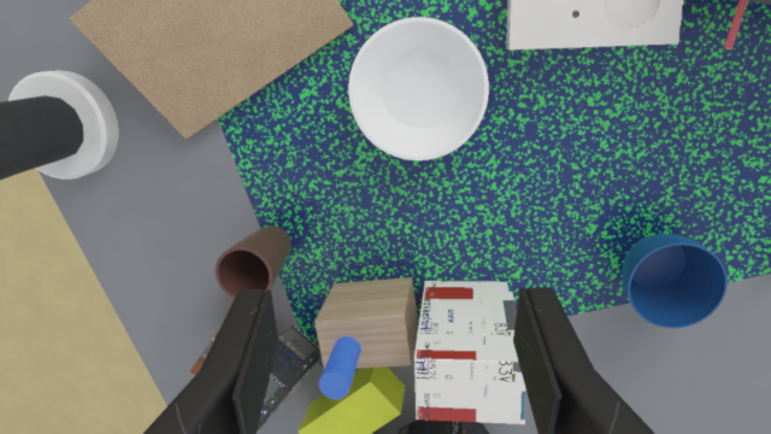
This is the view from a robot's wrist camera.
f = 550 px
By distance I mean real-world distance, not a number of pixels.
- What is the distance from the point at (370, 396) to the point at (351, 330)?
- about 3.4 inches
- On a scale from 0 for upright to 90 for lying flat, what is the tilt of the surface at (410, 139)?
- about 47 deg
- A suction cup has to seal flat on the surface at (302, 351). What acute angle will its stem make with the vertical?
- about 90 deg
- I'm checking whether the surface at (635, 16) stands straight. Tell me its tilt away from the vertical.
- about 90 deg
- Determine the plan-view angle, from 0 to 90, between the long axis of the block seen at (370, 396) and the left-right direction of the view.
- about 41 deg
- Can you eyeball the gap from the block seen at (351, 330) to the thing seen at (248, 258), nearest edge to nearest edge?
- about 1.7 inches
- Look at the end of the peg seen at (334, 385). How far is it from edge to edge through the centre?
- about 0.8 inches
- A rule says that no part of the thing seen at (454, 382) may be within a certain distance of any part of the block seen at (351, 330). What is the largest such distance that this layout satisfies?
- about 0.3 inches
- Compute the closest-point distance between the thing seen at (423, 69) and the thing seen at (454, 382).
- about 4.5 inches
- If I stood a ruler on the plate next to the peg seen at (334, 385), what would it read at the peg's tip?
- about 1.9 inches
